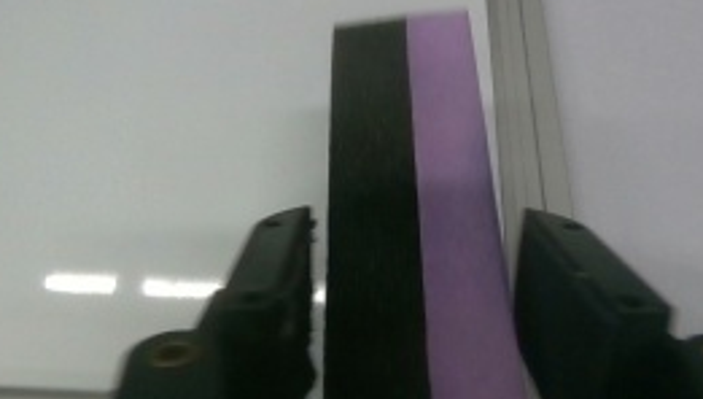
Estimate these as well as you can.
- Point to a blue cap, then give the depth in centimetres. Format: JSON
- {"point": null, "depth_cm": null}
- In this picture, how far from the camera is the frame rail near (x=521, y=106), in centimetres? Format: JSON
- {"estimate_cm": 17.4}
